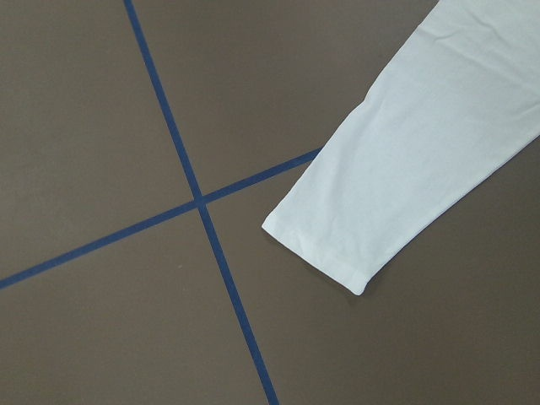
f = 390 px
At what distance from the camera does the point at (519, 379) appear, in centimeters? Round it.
approx. 39 centimetres
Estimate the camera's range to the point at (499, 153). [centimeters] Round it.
approx. 43 centimetres
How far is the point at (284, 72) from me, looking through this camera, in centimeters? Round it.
approx. 47 centimetres
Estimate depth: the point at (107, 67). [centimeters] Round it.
approx. 49 centimetres
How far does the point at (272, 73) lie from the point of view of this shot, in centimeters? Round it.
approx. 47 centimetres
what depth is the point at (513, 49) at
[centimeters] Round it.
approx. 45 centimetres
